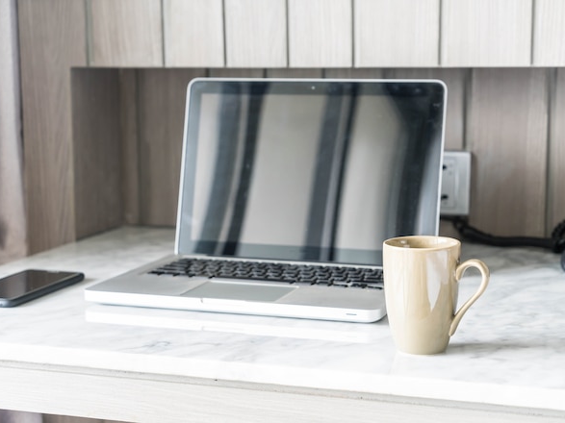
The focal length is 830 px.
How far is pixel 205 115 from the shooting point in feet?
4.23

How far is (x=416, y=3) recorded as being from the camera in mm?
1206

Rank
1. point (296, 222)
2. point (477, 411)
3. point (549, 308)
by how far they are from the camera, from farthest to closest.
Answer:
point (296, 222) > point (549, 308) > point (477, 411)

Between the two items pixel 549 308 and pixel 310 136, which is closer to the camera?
pixel 549 308

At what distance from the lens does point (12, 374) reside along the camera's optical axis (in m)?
0.92

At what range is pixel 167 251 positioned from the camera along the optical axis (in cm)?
139

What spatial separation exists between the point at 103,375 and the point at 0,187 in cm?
60

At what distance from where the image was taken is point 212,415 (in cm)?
87

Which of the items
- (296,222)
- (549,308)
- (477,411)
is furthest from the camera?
(296,222)

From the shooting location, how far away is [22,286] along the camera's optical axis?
1113 millimetres

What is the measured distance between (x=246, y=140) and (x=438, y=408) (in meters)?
0.60

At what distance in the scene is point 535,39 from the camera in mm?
1163

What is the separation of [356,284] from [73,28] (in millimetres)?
675

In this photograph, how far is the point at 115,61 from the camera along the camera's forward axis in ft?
4.50

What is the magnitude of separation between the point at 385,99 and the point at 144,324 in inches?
19.4

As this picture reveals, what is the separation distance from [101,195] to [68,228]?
0.11 m

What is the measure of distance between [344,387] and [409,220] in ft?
1.42

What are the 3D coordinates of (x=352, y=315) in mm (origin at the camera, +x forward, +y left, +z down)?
(959, -81, 120)

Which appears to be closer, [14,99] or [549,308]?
[549,308]

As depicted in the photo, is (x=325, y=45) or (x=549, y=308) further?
(x=325, y=45)

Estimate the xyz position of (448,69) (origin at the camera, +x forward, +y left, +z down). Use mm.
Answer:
(1400, -278, -239)

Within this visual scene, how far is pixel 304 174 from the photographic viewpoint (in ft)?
4.08

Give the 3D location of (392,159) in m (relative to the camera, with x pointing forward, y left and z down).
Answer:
(1.21, -0.16, -0.08)
